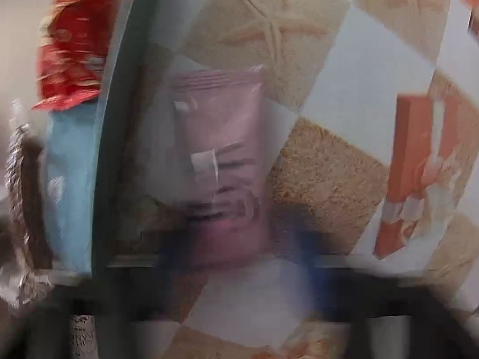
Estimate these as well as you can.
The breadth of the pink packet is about 3.3 centimeters.
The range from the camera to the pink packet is 11.6 centimeters.
